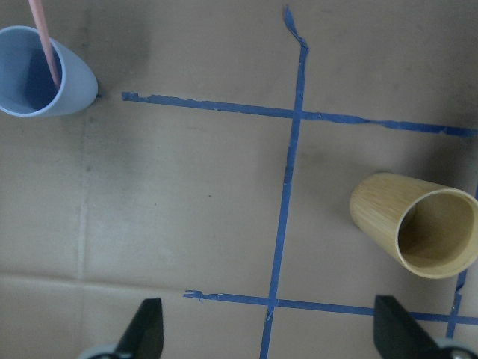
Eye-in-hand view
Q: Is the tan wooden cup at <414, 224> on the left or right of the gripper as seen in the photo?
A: Right, no doubt.
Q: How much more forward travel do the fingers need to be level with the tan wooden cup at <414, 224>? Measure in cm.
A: The tan wooden cup at <414, 224> is 24.3 centimetres ahead.
